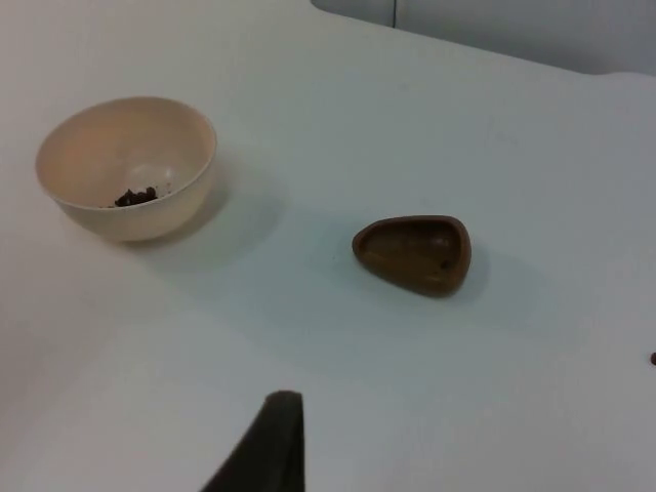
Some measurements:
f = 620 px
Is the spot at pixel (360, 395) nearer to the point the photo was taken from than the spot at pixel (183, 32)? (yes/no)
yes
